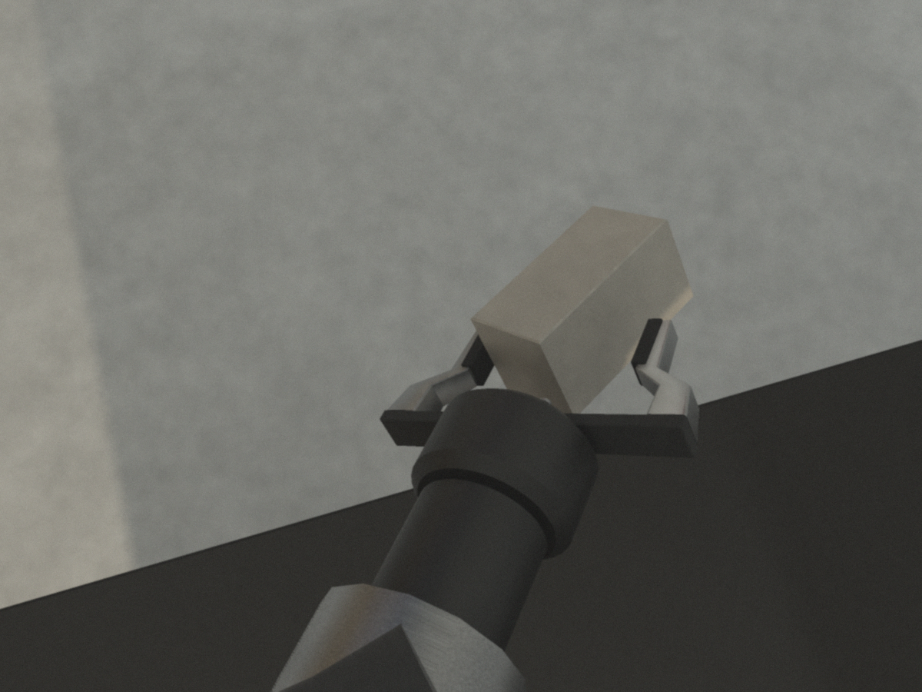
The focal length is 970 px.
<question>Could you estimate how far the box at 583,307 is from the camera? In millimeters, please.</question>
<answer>394 millimetres</answer>
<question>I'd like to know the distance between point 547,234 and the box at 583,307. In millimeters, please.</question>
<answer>871 millimetres</answer>
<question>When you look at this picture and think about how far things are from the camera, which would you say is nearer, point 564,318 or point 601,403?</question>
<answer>point 564,318</answer>
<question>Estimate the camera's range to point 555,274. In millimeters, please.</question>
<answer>415 millimetres</answer>
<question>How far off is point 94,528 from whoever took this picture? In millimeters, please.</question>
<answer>1136 millimetres</answer>
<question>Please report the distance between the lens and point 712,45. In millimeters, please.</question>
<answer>1344 millimetres</answer>
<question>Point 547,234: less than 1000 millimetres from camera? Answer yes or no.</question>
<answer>no</answer>
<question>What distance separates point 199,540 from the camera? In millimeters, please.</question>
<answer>1130 millimetres</answer>
